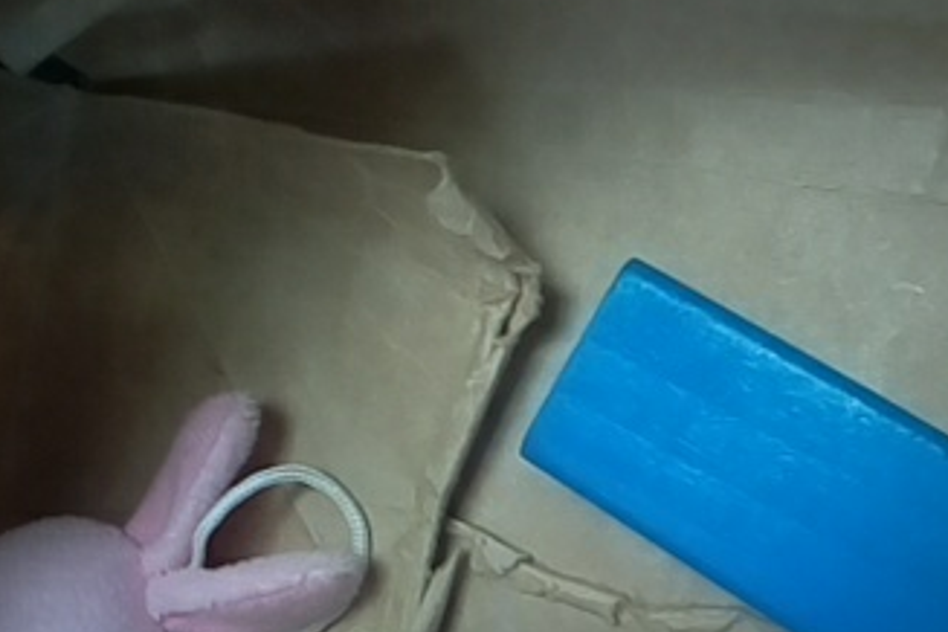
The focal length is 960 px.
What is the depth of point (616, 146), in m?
0.139
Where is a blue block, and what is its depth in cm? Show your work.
Pixel: (801, 482)
Opposite edges: (731, 594), (856, 385)
Apparent size = sqrt((856 - 731)^2 + (594 - 385)^2) = 244 px
True size: about 3.0 cm
Distance = focal length * true size / apparent size = 960 * 3.0 / 244 = 11.8 cm
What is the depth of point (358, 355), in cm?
14.7
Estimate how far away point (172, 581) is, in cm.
14.2
